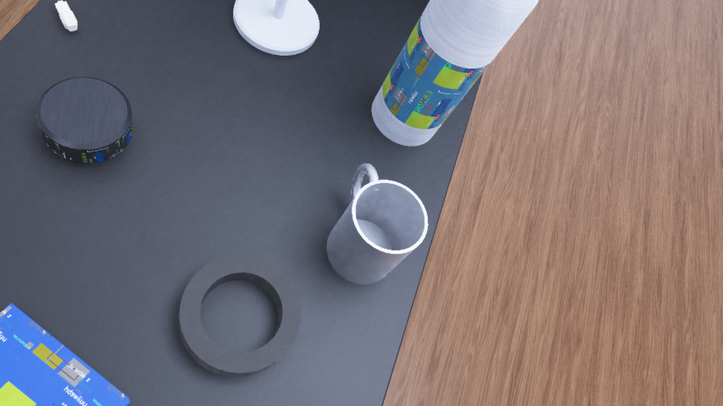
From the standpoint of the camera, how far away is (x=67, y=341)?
0.497m

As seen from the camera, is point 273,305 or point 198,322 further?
point 273,305

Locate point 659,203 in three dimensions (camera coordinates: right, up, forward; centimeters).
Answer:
(107.3, -0.1, 204.8)

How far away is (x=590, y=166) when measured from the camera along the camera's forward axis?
6.625 ft

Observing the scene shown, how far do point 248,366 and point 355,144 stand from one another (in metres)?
0.291

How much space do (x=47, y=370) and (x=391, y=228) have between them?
1.142 feet

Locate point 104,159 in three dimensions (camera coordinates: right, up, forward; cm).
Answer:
(-25.8, 4.4, 57.0)

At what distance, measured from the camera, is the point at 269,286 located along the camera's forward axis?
0.556 m

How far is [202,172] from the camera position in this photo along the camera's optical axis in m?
0.605

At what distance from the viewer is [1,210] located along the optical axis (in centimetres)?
52.6

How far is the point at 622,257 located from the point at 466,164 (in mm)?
606

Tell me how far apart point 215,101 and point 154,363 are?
29.5cm

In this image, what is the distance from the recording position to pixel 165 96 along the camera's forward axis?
63.0 centimetres

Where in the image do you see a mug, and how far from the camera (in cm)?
(381, 224), 63.1 cm

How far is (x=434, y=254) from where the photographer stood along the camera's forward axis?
166.4 centimetres

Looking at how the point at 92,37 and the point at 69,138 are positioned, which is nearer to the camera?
the point at 69,138

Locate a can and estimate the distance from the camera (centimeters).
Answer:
(85, 119), 55.2 centimeters

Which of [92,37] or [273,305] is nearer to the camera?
[273,305]

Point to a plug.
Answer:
[66,16]

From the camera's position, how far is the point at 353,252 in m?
0.553
